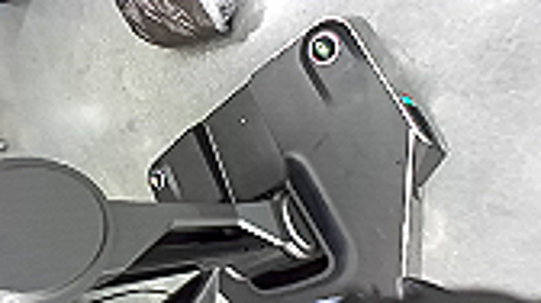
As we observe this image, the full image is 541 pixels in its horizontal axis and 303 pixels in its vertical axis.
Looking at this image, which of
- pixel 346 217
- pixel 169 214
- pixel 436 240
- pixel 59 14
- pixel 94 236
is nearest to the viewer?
pixel 94 236

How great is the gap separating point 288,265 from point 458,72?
566 mm

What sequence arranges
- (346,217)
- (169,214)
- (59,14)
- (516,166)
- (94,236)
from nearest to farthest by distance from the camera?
(94,236)
(169,214)
(346,217)
(516,166)
(59,14)

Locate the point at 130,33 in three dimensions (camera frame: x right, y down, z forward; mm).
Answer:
(-538, -456, 1123)

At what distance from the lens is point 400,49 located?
2.289ft

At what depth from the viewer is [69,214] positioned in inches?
9.16

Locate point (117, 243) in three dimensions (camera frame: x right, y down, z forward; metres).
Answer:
(-0.133, 0.080, 0.254)

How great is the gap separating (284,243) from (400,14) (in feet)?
1.925

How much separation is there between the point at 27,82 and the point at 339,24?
1.797 meters

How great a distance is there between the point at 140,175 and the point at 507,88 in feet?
4.187

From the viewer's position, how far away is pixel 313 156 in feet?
1.778

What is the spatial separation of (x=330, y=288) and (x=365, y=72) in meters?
0.383

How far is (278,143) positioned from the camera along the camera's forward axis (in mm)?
581

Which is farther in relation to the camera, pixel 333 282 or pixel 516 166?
pixel 516 166

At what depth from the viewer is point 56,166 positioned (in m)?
0.251

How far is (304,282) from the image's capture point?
53.2 centimetres

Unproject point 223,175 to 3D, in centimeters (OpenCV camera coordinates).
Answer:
(-11.1, 5.9, 70.7)

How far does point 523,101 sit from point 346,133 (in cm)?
42.1

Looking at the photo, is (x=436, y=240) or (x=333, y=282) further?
(x=436, y=240)

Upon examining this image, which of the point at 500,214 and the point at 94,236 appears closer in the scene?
the point at 94,236

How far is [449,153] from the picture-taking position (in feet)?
2.260

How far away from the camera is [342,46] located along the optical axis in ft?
1.621

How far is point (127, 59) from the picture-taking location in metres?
1.160
